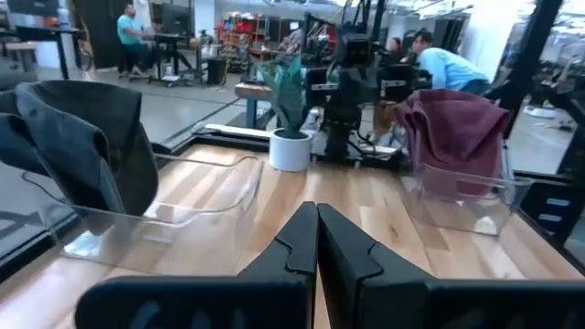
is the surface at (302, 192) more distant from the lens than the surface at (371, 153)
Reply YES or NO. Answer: NO
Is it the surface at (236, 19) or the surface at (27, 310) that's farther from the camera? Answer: the surface at (236, 19)
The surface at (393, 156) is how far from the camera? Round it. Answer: 73 cm
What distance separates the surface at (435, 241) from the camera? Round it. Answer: 45 cm
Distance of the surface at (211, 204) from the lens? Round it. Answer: 48 cm
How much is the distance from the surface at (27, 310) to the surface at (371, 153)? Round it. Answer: 66 cm
